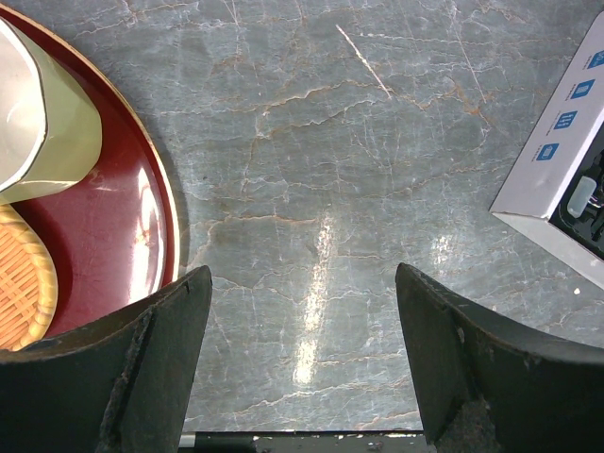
finger-to-white box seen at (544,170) gap ... 25 cm
